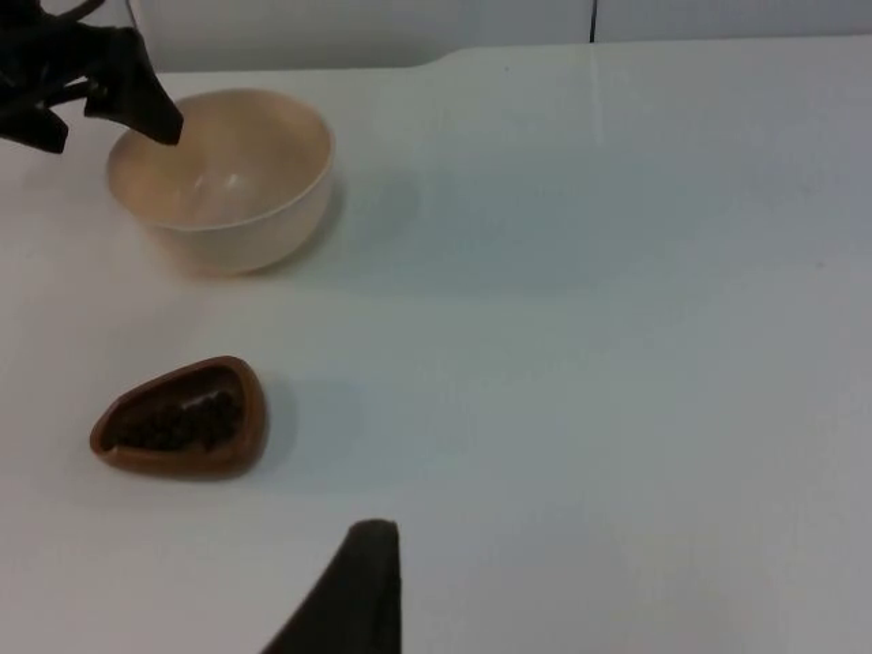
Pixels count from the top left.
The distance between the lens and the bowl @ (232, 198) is 60.4 cm.
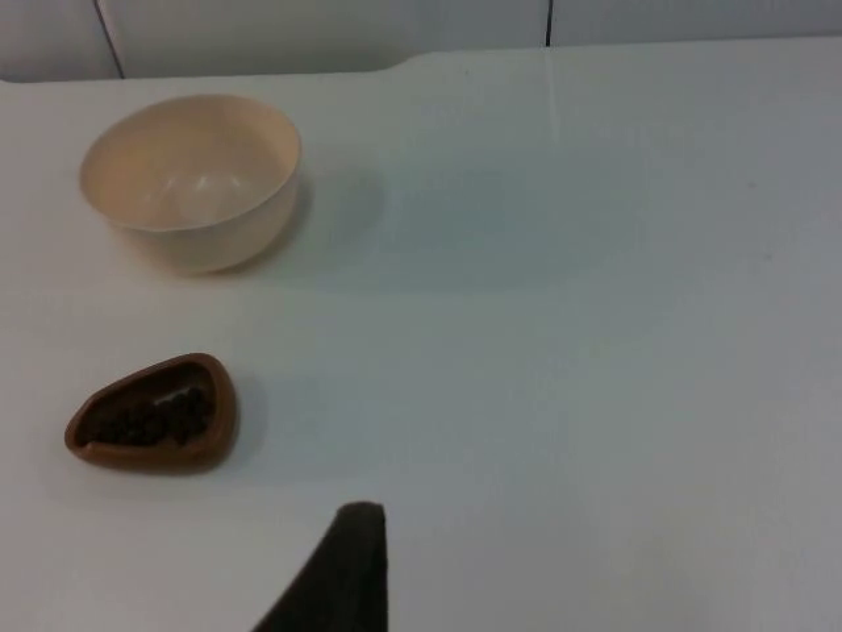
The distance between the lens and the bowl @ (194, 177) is 60.3 cm.
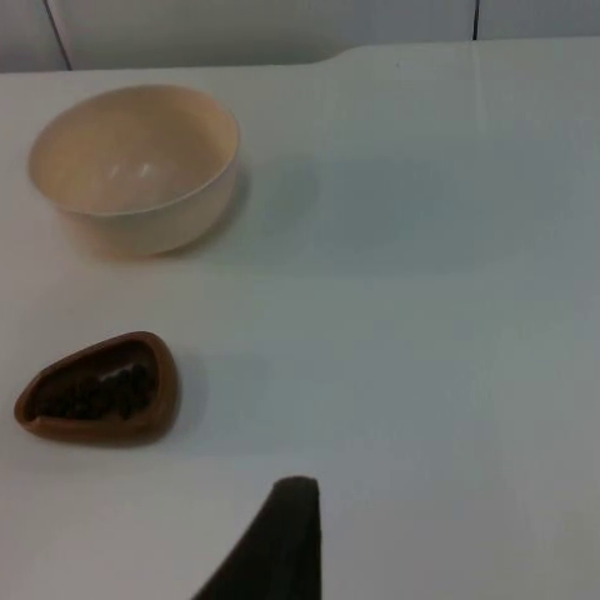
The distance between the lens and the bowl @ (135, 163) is 60.0 cm.
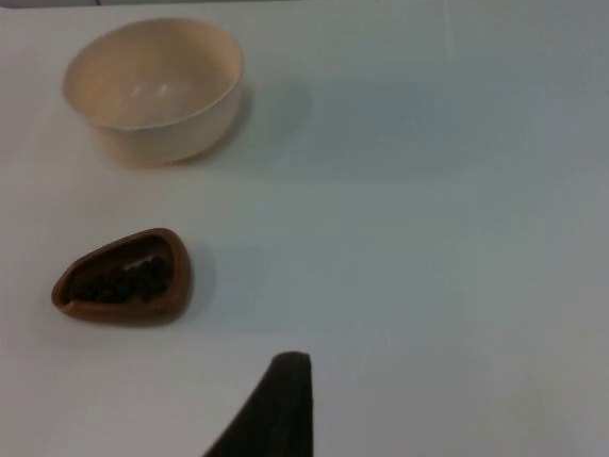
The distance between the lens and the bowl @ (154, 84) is 60.0 cm.
